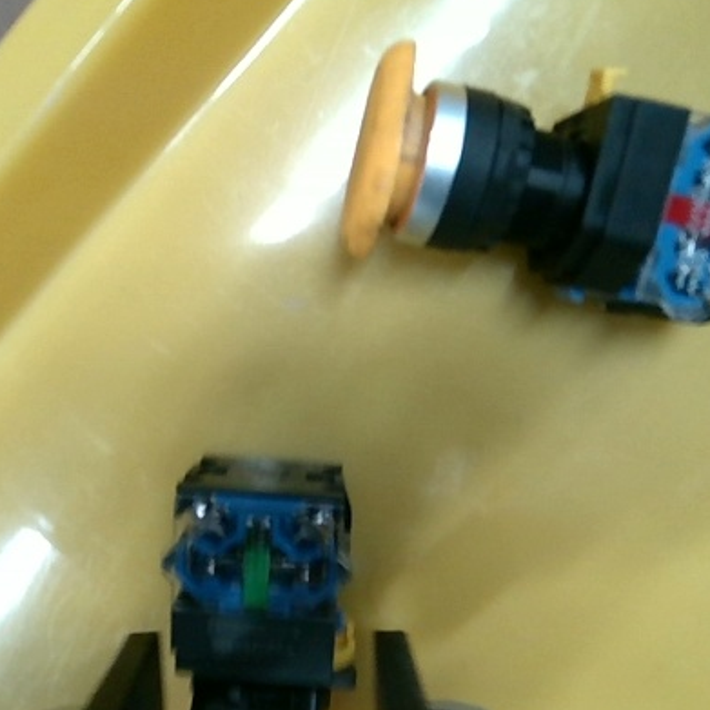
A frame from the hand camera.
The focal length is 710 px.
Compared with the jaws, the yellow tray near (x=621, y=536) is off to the right.
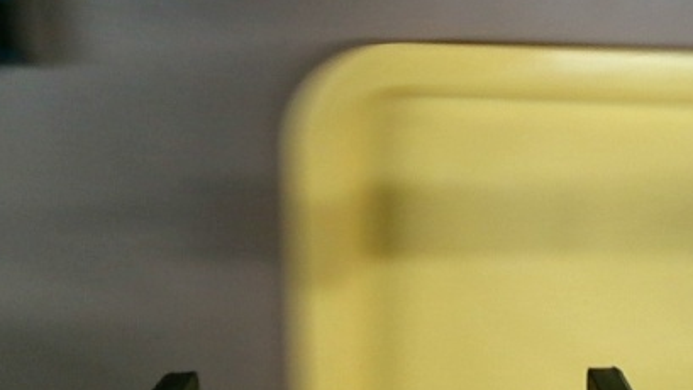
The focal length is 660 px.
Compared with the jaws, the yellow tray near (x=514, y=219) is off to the right.
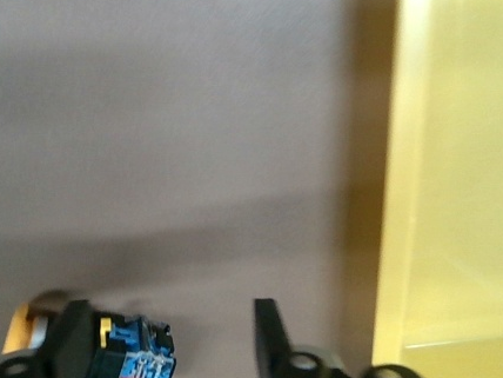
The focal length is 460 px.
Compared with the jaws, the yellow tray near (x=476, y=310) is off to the right.
